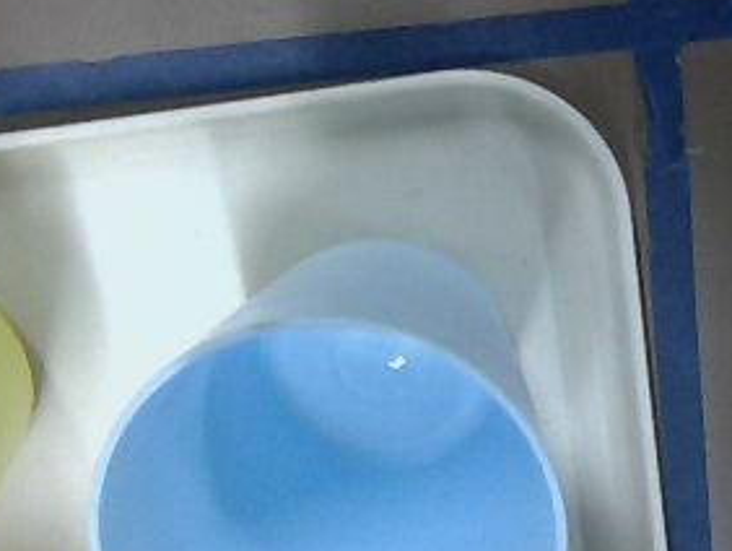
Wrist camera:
Prompt: does the camera sit more than 60 centimetres from the surface at x=497, y=42
Options: Yes | No
Response: No

Prompt: If I drew a straight line from the surface at x=330, y=256 to the surface at x=645, y=417, how long would it be?
Options: 7.9 centimetres | 2.0 centimetres | 4.0 centimetres | 15.5 centimetres
Response: 7.9 centimetres

Prompt: Report the depth value at the surface at x=330, y=256.
Options: 12.2 centimetres | 26.6 centimetres
Response: 26.6 centimetres

Prompt: What distance separates the surface at x=110, y=170 from the surface at x=497, y=42?
Options: 4.5 centimetres | 2.3 centimetres | 8.8 centimetres | 17.4 centimetres
Response: 8.8 centimetres

